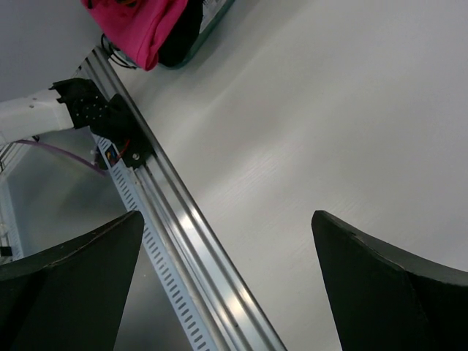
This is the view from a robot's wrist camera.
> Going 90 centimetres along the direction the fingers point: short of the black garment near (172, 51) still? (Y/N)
N
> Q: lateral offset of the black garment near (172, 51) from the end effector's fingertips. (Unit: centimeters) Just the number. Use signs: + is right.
-9
